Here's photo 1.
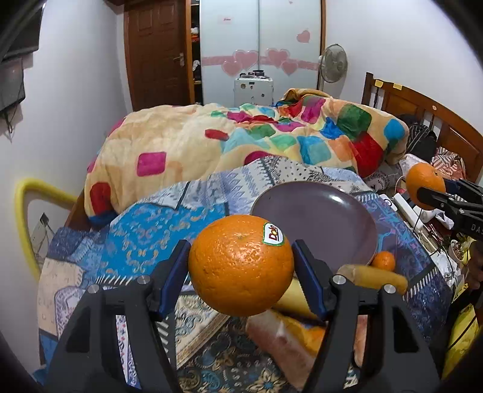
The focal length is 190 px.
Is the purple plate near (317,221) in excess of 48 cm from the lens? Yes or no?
No.
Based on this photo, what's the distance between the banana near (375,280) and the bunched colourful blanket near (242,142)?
Approx. 44.8 cm.
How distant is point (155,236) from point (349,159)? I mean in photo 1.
Approx. 60.3 cm.
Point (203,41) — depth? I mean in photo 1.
Approx. 139.0 cm.
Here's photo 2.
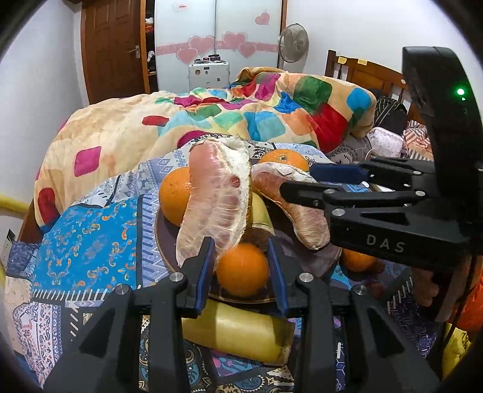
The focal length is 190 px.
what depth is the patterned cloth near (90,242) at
Approx. 16.4 cm.
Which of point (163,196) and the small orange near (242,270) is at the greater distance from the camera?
Point (163,196).
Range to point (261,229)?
Approx. 14.5 cm.
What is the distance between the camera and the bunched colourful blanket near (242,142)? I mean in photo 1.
Approx. 49.8 cm.
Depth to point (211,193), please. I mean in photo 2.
Approx. 13.9 cm.
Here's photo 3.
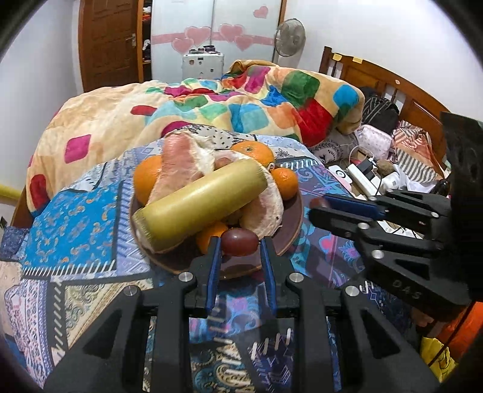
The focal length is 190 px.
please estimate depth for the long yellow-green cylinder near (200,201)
Approx. 13.1 cm.
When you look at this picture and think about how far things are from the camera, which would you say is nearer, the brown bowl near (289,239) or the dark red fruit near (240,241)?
The dark red fruit.
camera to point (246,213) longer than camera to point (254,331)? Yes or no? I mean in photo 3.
Yes.
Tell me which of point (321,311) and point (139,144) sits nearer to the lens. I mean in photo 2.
Point (321,311).
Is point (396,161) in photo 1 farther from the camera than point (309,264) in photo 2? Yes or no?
Yes.
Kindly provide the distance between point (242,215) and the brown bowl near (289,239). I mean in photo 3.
Approx. 5.0 cm.
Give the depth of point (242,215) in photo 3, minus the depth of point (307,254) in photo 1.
8.4 cm.
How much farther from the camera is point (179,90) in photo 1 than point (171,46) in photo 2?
81.4 cm.
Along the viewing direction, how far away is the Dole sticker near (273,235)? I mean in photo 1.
Approx. 10.2 cm.
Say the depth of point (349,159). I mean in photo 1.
Approx. 54.4 cm.
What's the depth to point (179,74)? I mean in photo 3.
Approx. 154.7 cm.
